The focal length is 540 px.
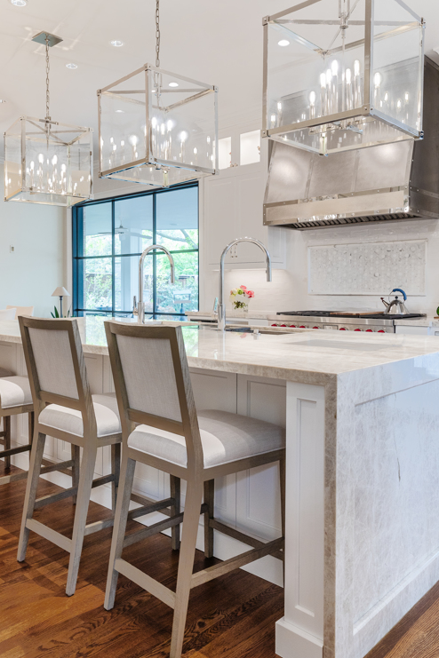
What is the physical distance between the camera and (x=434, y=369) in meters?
1.91

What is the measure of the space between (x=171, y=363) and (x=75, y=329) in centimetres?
53

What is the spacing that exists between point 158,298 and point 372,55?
5939 mm

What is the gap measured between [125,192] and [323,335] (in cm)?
564

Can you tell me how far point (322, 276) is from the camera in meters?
5.37

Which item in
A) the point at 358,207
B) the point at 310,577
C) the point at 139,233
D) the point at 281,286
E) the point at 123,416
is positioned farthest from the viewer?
the point at 139,233

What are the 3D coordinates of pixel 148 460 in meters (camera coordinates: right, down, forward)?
(-0.23, 0.43, 1.79)

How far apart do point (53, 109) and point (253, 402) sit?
476 centimetres

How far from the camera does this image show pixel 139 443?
182 cm

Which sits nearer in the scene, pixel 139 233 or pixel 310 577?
pixel 310 577

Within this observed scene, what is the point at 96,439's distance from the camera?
2024mm

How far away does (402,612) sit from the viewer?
5.95 ft

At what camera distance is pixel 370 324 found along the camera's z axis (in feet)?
14.1

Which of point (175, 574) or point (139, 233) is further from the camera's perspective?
point (139, 233)

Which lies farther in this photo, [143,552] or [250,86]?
[250,86]

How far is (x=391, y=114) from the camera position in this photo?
1810 millimetres

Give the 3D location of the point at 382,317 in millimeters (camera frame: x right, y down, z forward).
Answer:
(1282, -92, 4272)

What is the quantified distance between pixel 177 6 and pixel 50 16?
0.88 metres

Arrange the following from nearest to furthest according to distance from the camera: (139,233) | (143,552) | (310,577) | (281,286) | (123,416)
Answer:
(310,577) → (123,416) → (143,552) → (281,286) → (139,233)

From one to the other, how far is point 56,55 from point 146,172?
1.92m

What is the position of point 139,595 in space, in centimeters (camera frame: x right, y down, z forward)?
(-29, 96, 196)

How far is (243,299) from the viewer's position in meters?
5.87

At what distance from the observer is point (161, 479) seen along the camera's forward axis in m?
2.50
